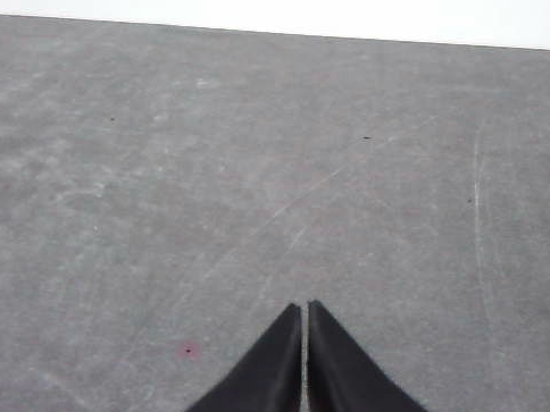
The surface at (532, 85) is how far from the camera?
about 55.4cm
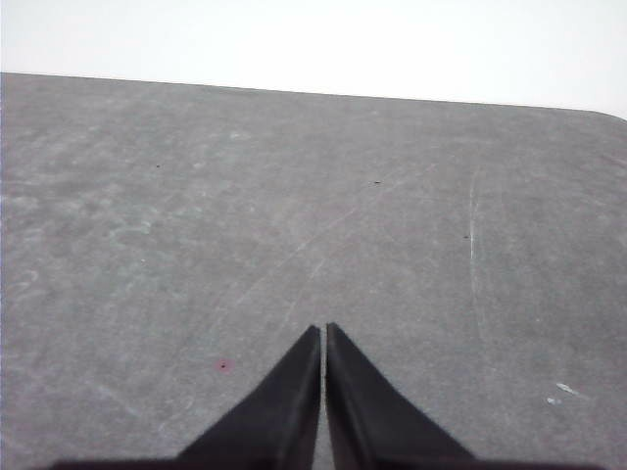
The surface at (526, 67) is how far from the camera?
about 65.4cm
